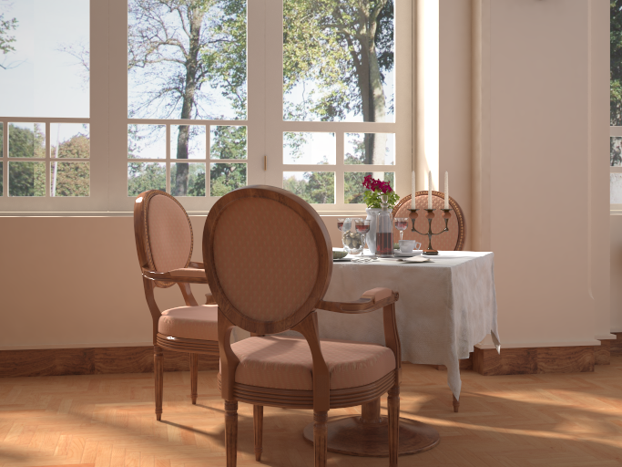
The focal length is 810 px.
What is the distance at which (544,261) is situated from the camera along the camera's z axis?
4.18 m

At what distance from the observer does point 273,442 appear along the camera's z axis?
299cm

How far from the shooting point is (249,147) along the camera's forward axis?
14.3 ft

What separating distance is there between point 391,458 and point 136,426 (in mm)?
1104

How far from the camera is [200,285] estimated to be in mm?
4179

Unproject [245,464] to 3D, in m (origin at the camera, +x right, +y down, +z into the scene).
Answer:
(-0.22, 0.77, 2.74)

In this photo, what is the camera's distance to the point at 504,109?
4105 mm

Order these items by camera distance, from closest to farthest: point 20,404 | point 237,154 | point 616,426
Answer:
point 616,426 < point 20,404 < point 237,154

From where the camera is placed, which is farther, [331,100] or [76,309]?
[331,100]

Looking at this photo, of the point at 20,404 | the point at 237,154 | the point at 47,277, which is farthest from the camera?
the point at 237,154

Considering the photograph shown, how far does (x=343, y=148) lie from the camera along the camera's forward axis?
4456 mm

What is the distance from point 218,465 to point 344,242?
2.98ft

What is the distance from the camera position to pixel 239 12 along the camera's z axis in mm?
4317

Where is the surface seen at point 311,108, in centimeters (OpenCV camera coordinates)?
(0, -69, 442)

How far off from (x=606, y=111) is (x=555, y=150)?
18.3 inches

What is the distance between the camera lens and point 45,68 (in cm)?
413

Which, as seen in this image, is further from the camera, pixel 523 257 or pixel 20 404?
pixel 523 257

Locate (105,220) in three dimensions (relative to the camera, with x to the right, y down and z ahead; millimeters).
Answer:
(-1046, -67, 4066)

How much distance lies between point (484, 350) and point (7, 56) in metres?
2.86

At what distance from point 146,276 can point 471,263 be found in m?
1.25

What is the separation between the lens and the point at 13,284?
3.99 m

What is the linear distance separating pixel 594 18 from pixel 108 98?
8.60 ft
